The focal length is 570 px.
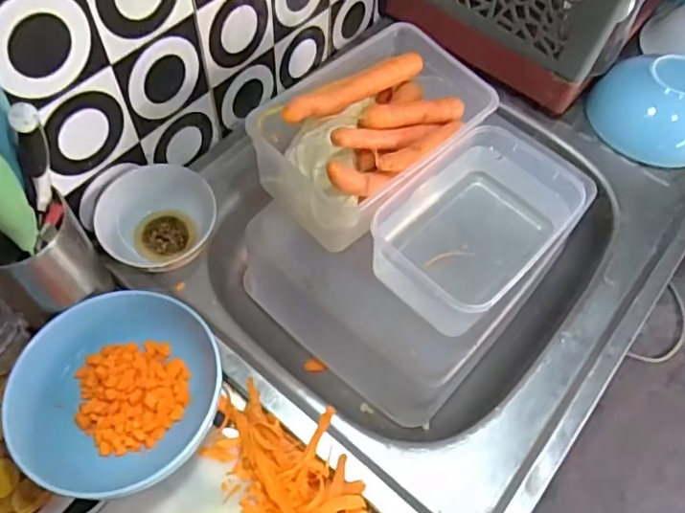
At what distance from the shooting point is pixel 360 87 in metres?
0.572

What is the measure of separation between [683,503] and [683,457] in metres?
0.101

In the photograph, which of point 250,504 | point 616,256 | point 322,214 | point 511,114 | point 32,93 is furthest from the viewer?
point 511,114

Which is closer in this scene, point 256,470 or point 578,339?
point 256,470

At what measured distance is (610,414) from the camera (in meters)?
1.349

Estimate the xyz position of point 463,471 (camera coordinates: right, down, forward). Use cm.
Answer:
(11.2, 19.9, 53.1)

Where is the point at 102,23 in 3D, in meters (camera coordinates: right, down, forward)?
(-0.196, -0.191, 0.469)

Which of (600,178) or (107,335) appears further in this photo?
(600,178)

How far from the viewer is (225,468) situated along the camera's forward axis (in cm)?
51.6

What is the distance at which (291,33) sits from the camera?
66.8cm

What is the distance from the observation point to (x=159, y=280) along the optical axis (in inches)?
23.66

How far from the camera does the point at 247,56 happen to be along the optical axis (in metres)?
0.633

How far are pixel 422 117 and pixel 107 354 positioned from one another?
38.5 cm

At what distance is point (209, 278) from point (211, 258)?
2.6cm

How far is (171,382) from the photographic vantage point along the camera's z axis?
1.734 feet

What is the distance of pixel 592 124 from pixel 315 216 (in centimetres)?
40.9

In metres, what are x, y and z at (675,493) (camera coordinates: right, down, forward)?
(0.742, 0.528, 1.274)

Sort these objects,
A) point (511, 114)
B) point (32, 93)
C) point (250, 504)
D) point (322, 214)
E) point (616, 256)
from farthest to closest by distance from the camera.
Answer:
point (511, 114), point (616, 256), point (322, 214), point (250, 504), point (32, 93)

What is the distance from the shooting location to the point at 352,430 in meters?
0.539

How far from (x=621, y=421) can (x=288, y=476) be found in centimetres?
111.0

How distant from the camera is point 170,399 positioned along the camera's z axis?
52.1 centimetres

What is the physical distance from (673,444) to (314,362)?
3.500 ft

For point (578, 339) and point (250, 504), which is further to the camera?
point (578, 339)
